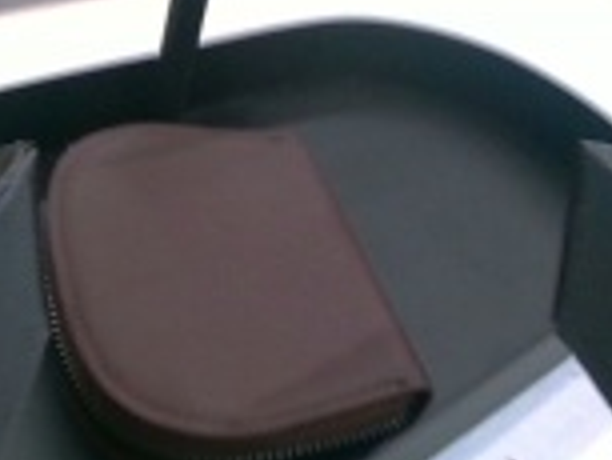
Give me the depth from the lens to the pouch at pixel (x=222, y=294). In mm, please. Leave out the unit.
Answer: 215
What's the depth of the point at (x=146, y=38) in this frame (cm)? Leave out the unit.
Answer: 37.7
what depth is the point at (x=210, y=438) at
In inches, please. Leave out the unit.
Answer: 7.3
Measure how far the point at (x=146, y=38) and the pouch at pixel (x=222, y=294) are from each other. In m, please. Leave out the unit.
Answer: 0.197
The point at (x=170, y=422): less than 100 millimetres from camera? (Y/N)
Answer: N
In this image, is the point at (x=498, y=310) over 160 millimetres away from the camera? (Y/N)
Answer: Y
